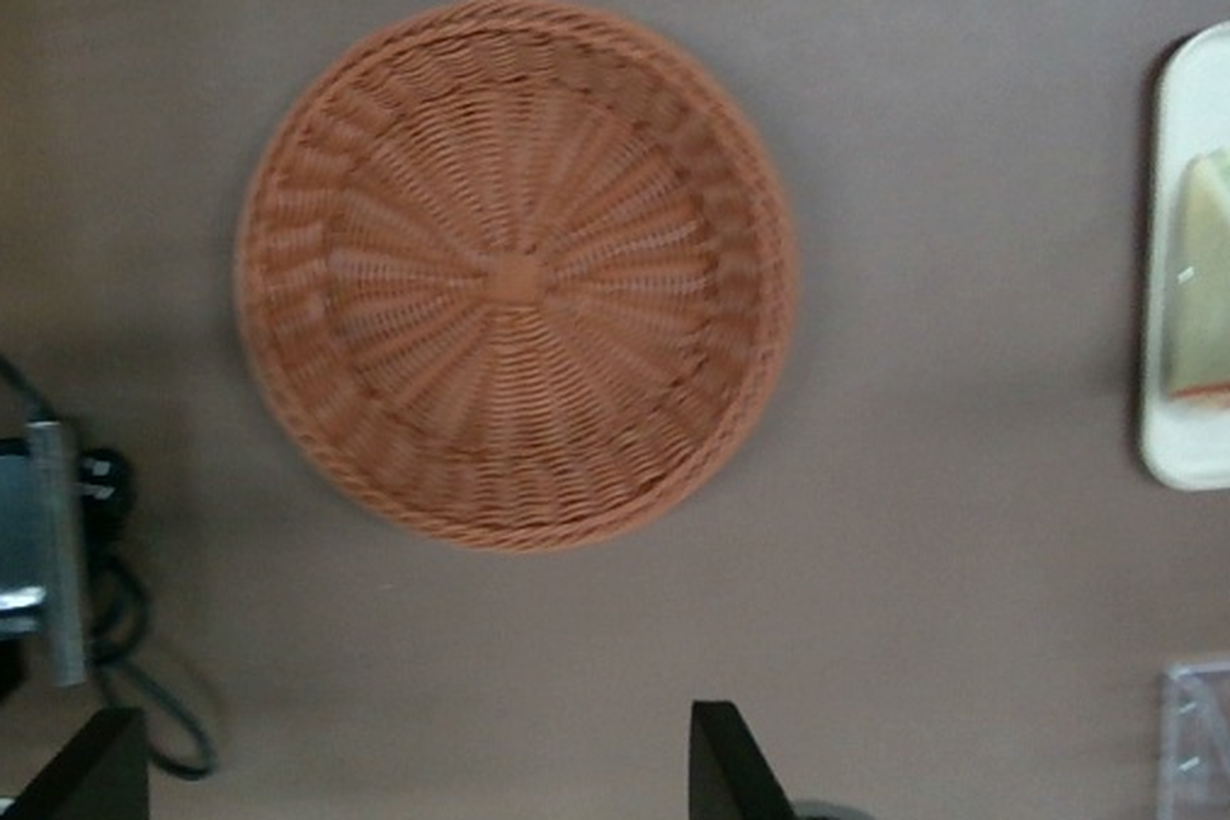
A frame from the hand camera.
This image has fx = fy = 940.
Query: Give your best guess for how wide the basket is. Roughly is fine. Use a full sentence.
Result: The width across the basket works out to 0.29 m.
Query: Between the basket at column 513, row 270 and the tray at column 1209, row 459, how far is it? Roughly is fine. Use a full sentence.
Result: A string stretched from the tray to the basket would measure 0.43 m.
